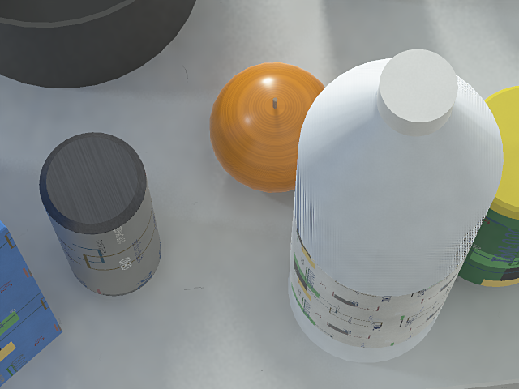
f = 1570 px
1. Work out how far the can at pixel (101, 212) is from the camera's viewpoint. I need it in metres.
The estimated depth of the can at pixel (101, 212) from the camera is 0.77 m.
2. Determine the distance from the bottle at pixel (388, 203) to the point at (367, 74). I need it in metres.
The estimated distance from the point at (367, 74) to the bottle at pixel (388, 203) is 0.06 m.
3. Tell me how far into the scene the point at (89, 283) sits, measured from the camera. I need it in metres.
The point at (89, 283) lies at roughly 0.87 m from the camera.
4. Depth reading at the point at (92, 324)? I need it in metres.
The z-distance from the camera to the point at (92, 324) is 0.89 m.
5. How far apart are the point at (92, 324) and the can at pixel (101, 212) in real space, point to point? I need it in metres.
The estimated distance from the can at pixel (101, 212) to the point at (92, 324) is 0.14 m.
